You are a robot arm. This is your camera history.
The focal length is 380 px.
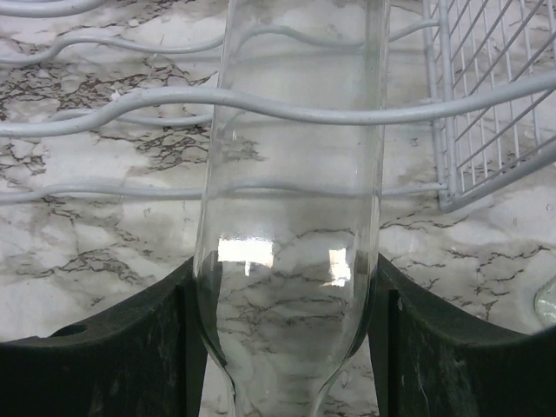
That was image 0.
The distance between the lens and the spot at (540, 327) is 171 millimeters.
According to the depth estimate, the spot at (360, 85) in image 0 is 113 millimeters from the camera.
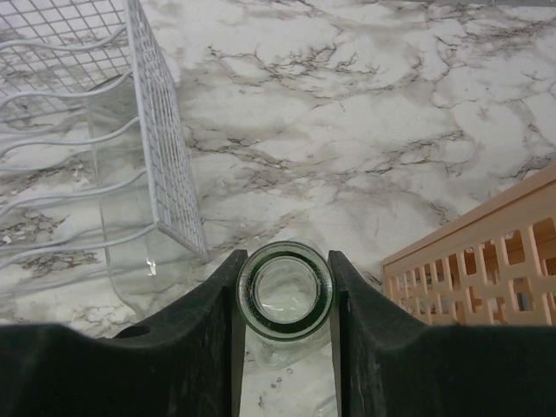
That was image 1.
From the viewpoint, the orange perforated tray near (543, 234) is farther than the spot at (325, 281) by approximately 34 millimeters.
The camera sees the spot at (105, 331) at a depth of 353 millimeters.
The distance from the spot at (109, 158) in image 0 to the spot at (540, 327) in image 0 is 239 millimeters.
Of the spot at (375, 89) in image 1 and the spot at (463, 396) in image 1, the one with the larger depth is the spot at (375, 89) in image 1.
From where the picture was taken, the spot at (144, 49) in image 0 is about 222 millimeters away.
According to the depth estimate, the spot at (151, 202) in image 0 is 207 millimeters from the camera.
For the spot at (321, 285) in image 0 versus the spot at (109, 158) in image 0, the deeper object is the spot at (109, 158) in image 0.
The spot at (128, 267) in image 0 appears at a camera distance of 203 millimeters.
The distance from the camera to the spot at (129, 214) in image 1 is 383 millimeters.
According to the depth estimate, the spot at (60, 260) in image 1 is 371 millimeters from the camera.
